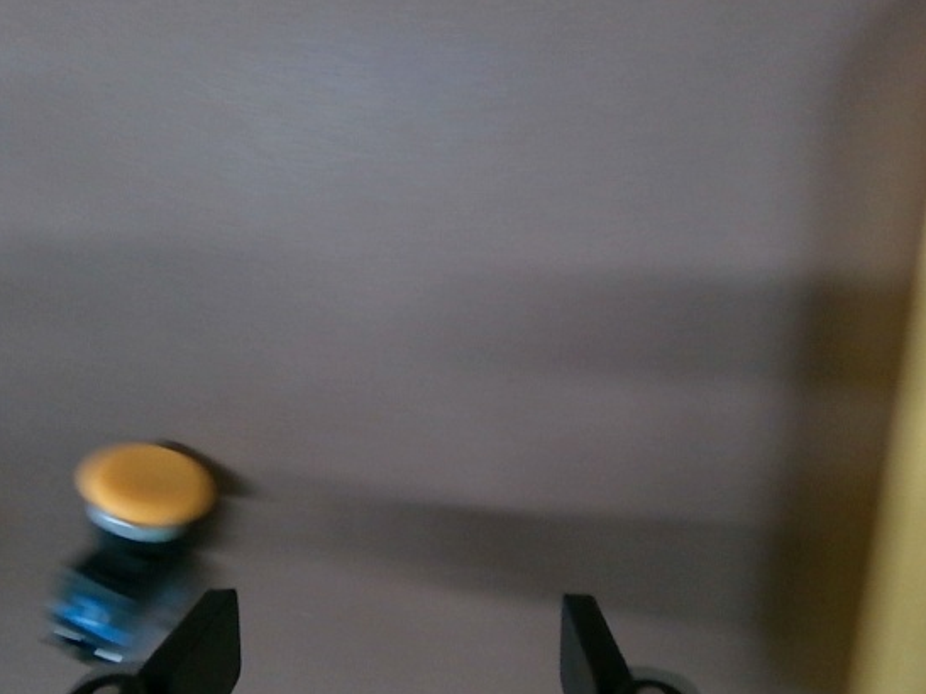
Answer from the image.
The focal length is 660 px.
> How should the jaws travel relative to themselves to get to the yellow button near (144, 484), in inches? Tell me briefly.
Go 3.6 inches to the left, 0.7 inches up and 2.3 inches forward.
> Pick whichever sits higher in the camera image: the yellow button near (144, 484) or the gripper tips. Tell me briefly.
The yellow button near (144, 484) is higher in the camera image.
